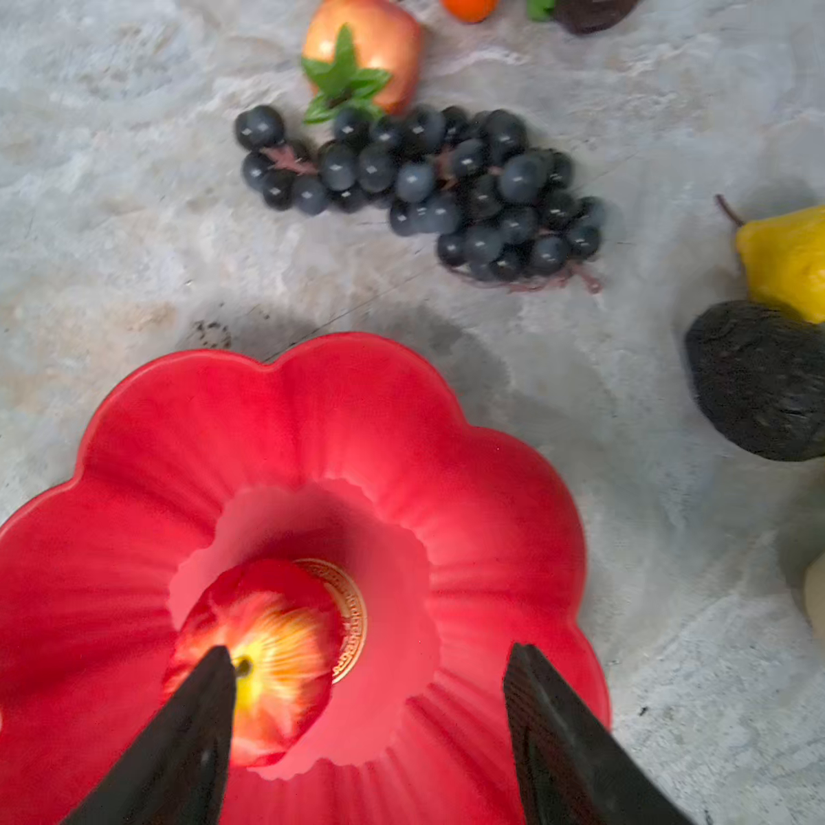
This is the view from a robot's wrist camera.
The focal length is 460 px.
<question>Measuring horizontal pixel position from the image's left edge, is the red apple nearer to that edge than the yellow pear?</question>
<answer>yes</answer>
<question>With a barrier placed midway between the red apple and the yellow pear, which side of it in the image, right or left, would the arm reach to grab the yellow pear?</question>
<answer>right</answer>
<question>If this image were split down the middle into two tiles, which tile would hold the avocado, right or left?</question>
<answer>right</answer>
